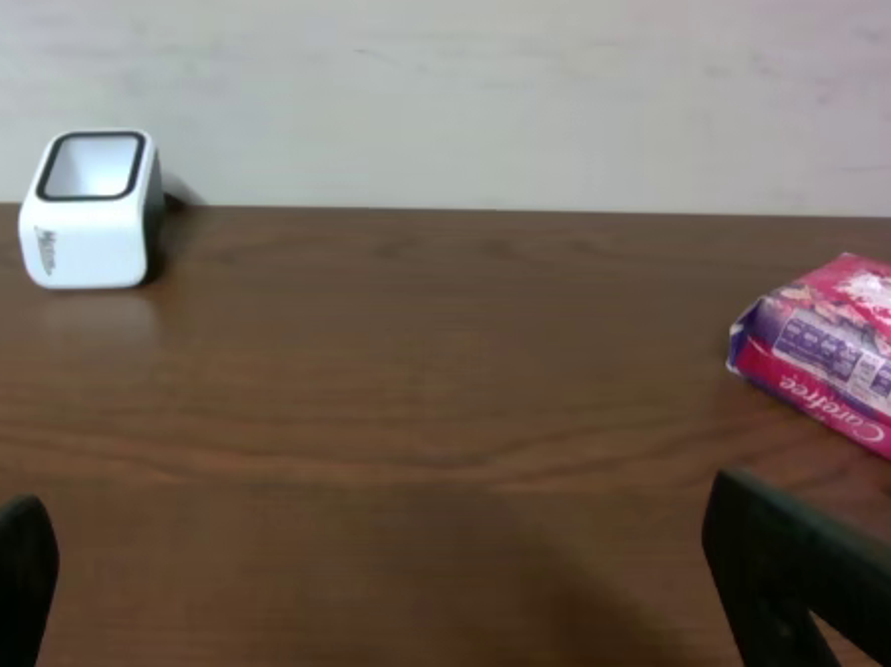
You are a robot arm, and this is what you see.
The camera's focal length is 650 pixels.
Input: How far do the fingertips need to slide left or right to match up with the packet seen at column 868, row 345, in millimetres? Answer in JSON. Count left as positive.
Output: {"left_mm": -261}
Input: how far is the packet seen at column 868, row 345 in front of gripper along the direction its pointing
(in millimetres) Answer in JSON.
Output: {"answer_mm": 224}
